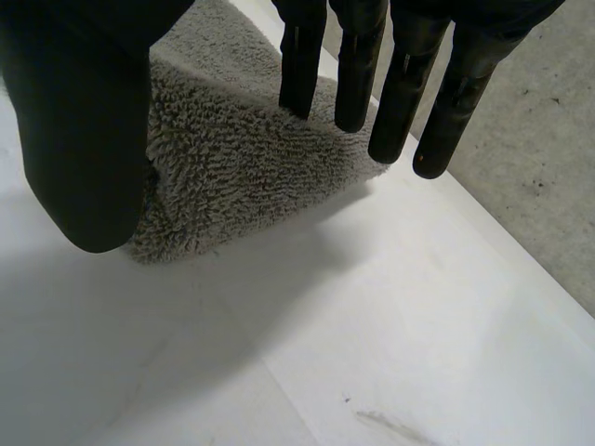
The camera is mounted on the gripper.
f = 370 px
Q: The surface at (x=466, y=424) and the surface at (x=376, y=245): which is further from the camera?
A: the surface at (x=376, y=245)
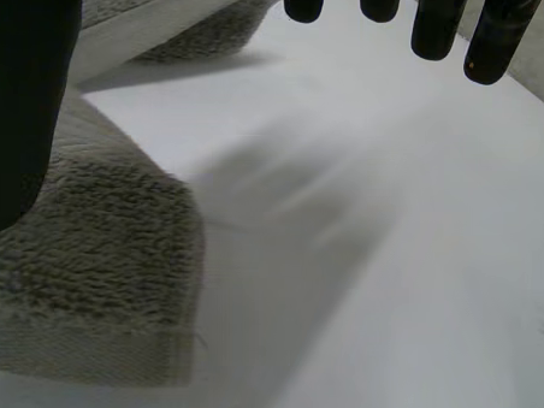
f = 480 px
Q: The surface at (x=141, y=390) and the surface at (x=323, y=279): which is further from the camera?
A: the surface at (x=323, y=279)
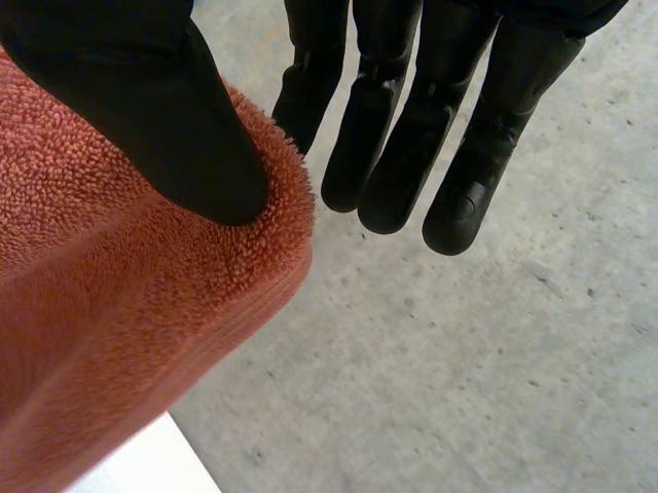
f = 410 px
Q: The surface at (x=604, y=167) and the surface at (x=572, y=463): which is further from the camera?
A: the surface at (x=604, y=167)
